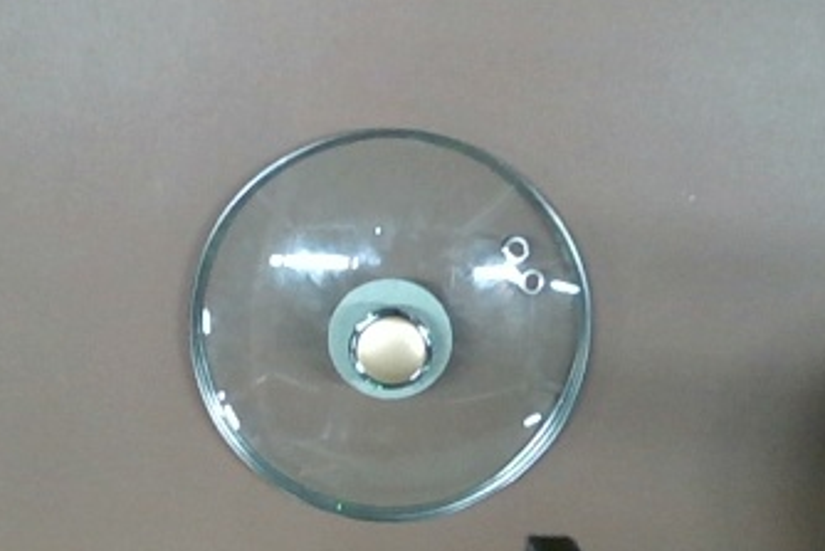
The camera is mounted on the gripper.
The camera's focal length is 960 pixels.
The span of the lid near (x=391, y=307) from edge to edge is 23.7 centimeters.
The photo places the lid near (x=391, y=307) at a depth of 53.3 centimeters.
